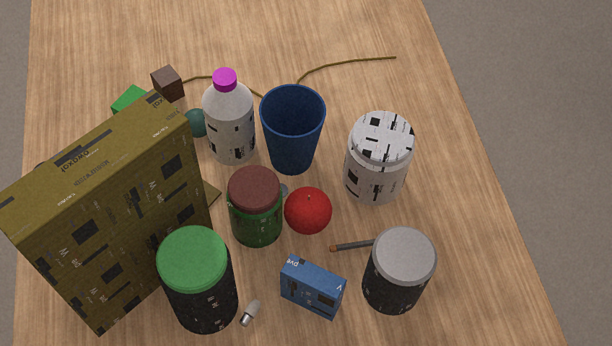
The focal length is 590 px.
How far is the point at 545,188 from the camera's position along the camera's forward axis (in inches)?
75.62

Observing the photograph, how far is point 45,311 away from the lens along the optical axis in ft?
2.386

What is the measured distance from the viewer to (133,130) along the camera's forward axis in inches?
21.65

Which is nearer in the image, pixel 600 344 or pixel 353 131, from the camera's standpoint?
pixel 353 131

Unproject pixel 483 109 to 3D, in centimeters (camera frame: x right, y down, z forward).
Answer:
(62.1, -22.1, 208.0)

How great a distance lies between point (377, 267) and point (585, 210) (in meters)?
1.468

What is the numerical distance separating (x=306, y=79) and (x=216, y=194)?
9.68 inches

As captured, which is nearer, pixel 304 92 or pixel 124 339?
pixel 124 339

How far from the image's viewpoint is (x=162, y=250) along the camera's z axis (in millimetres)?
611

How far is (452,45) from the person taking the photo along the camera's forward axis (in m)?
2.237

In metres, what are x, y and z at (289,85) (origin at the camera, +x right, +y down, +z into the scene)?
(-0.022, -0.115, 0.781)

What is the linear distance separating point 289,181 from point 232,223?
0.126 meters

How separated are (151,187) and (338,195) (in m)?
0.311

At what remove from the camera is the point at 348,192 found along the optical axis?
32.23 inches

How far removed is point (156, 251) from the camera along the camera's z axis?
680 mm

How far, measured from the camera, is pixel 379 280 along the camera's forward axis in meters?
0.667

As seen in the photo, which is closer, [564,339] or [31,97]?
[564,339]
